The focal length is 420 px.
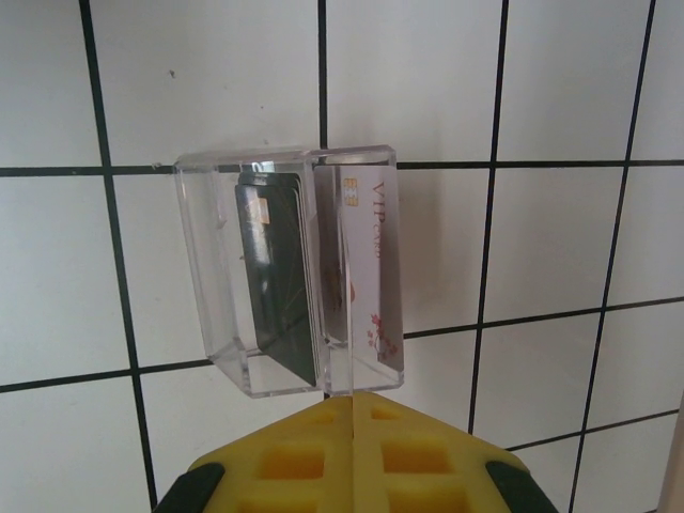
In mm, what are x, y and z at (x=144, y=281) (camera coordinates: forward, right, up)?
(204, -95, -10)

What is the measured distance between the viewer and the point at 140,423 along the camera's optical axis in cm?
22.0

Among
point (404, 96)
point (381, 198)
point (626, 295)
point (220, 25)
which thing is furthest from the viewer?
point (626, 295)

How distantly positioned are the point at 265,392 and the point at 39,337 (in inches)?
4.41

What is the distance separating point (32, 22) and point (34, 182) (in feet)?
0.208

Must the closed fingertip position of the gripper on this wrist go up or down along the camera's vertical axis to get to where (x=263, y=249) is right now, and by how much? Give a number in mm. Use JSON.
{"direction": "up", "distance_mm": 40}

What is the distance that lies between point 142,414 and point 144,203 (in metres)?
0.110

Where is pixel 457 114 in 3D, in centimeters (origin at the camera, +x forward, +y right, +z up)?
(22.9, 6.3, 8.0)

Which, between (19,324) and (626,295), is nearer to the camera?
(19,324)

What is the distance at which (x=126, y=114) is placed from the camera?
0.185 m

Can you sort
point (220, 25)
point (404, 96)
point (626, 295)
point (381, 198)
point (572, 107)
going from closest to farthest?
point (381, 198) → point (220, 25) → point (404, 96) → point (572, 107) → point (626, 295)

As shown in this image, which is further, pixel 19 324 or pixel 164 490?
pixel 164 490

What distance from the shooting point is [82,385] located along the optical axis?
0.207 metres

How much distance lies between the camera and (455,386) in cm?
27.3

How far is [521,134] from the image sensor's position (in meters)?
0.243

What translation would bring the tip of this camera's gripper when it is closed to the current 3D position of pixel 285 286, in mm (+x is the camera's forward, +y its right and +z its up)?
(90, -26, 23)

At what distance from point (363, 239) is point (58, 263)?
140 mm

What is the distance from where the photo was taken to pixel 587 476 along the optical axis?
33.3 centimetres

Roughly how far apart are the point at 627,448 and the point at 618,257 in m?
0.169

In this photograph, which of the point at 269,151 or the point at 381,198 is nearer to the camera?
the point at 381,198

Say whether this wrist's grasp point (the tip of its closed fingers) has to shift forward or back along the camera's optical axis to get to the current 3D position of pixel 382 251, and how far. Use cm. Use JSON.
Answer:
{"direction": "forward", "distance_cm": 7.6}

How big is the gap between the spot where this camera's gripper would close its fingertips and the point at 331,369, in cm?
9.7

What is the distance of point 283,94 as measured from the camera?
0.201 meters

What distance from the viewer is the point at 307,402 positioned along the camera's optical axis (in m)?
0.245

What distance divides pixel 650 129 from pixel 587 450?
0.239 meters

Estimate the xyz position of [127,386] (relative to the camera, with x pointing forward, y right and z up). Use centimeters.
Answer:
(21.3, -10.9, -6.4)

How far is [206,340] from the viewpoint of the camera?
0.714 feet
